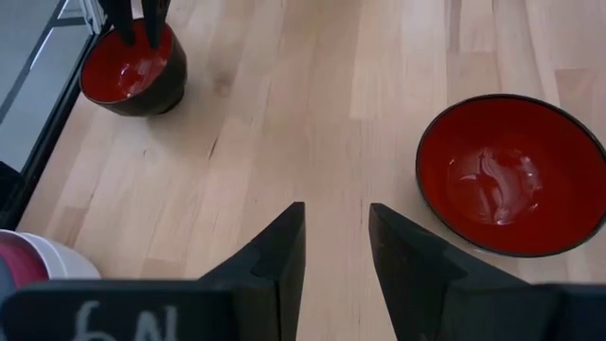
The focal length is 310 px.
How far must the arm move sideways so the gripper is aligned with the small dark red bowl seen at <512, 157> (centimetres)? Right: 15.3 centimetres.
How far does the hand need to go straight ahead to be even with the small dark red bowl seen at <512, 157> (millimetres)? 128 millimetres.
